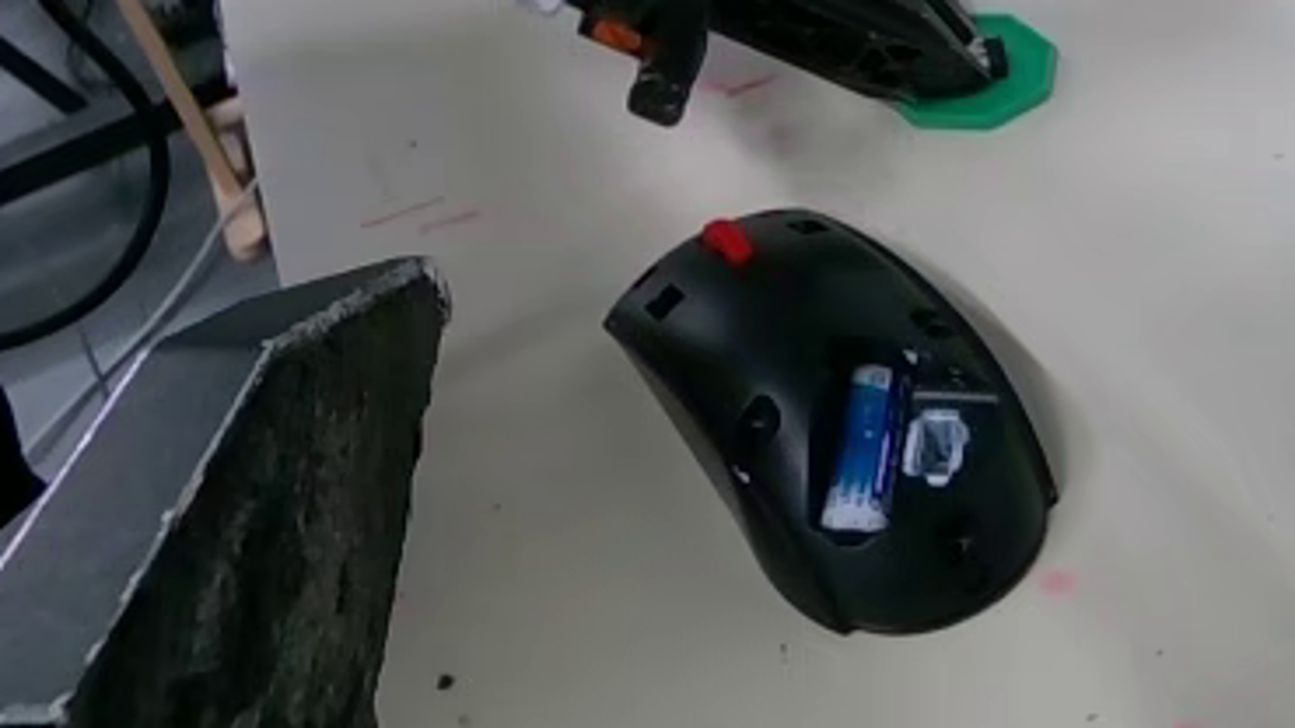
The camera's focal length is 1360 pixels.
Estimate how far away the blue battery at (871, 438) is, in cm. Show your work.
Physical size ≈ 3.3 cm
Opposite edges: (851, 532), (887, 368)
Apparent size = sqrt((887 - 851)^2 + (532 - 368)^2) = 168 px
Depth = focal length * physical size / apparent size = 1360 * 3.3 / 168 = 26.7 cm
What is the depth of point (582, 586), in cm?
27.0
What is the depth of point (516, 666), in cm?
25.8
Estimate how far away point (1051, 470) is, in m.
0.271
